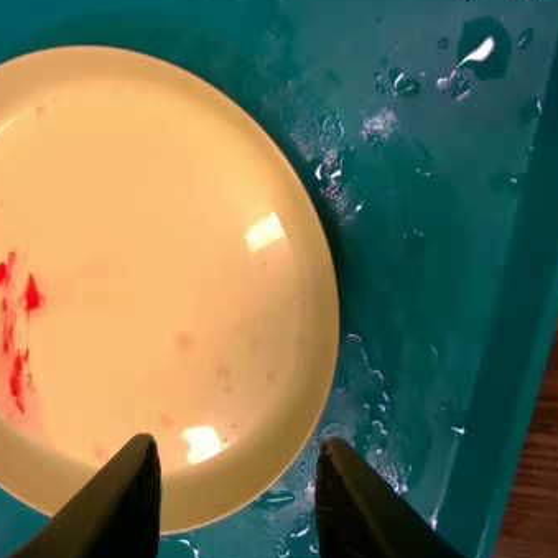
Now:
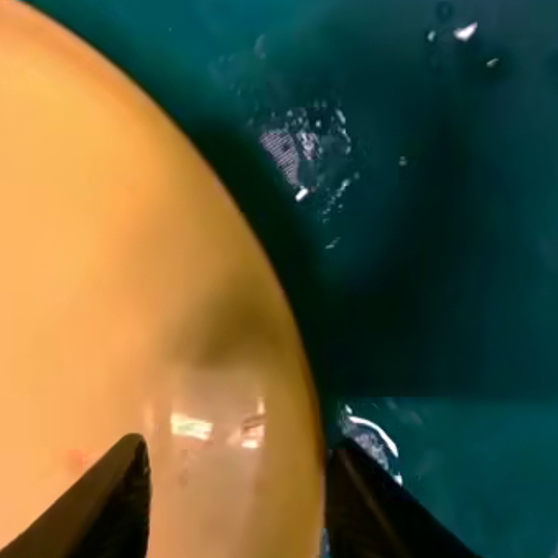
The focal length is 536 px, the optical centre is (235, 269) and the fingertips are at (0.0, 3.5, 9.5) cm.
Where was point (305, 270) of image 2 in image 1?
[333, 228]
